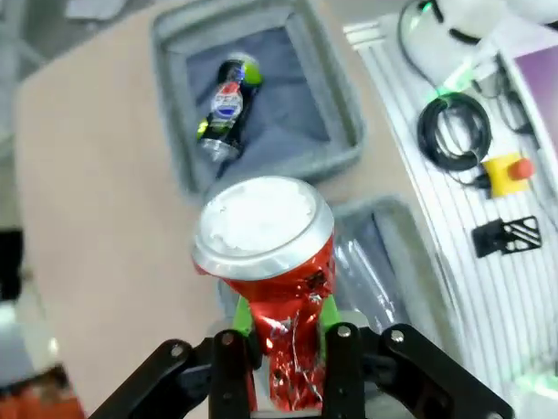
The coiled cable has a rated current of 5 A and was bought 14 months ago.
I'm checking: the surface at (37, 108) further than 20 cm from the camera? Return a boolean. true
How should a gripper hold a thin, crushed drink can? Grip it gently but securely around its sides, watching out for sharp creases in the metal.
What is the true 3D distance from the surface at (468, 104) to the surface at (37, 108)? Between the surface at (468, 104) and the surface at (37, 108), the distance is 81.7 cm.
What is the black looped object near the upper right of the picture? It is a coiled black cable.
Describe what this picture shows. A gripper holds a crumpled red can above a table with two grey bins, one containing a dark crushed can and the other a clear plastic item, beside a metal surface with a coiled cable.
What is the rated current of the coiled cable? The coiled cable is rated for 5 A.
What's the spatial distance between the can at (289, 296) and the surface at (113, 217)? The real-world distance between the can at (289, 296) and the surface at (113, 217) is approximately 40.5 cm.
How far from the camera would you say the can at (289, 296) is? Seen from the camera, the can at (289, 296) lies at a depth of 11.6 cm.
